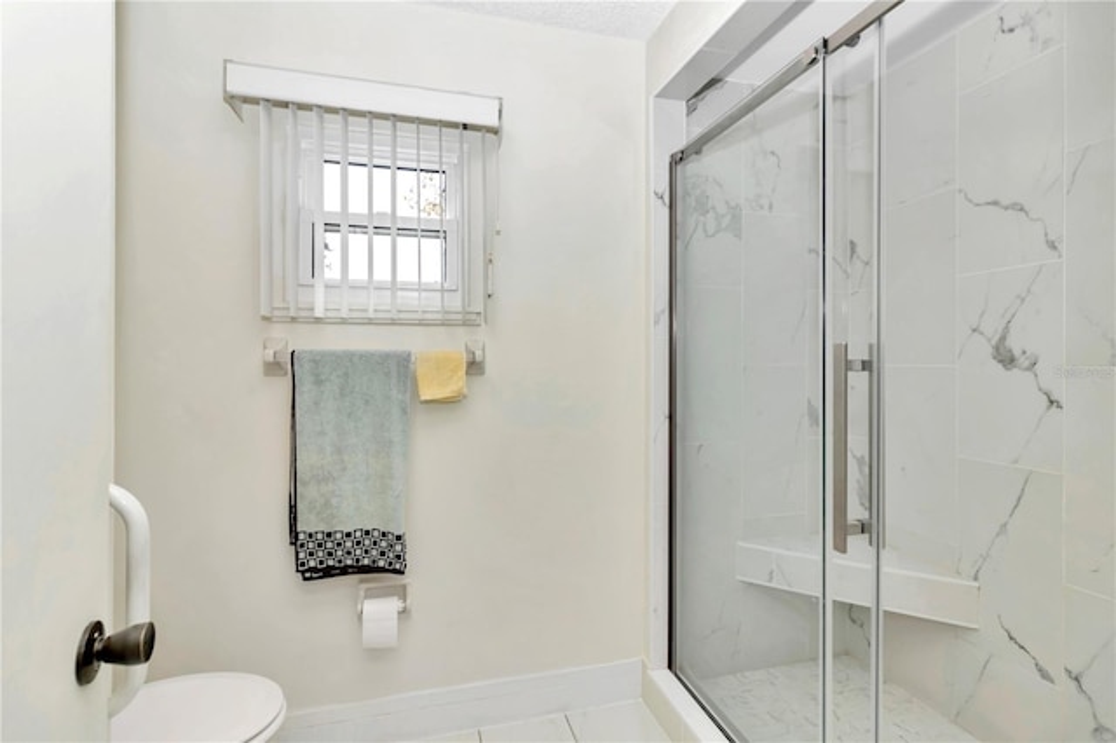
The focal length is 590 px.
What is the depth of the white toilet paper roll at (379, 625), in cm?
163.7
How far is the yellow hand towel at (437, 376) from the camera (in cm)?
171.7
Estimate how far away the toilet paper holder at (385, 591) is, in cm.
172.3
